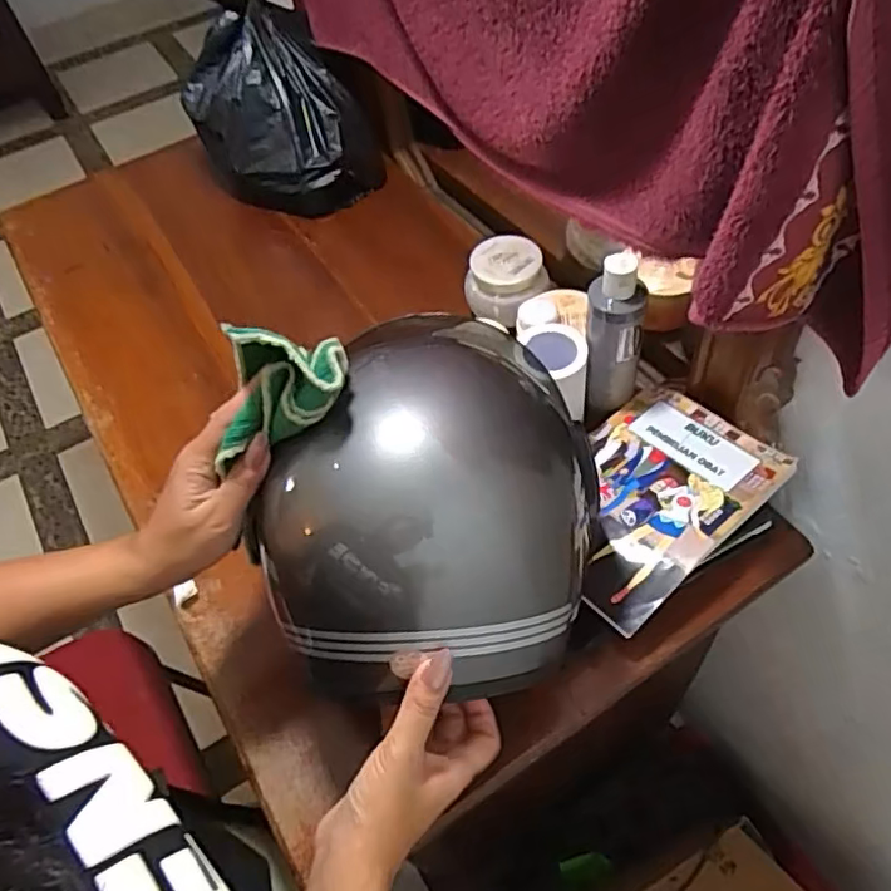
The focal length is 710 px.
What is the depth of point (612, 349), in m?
0.609
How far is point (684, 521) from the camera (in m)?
0.606
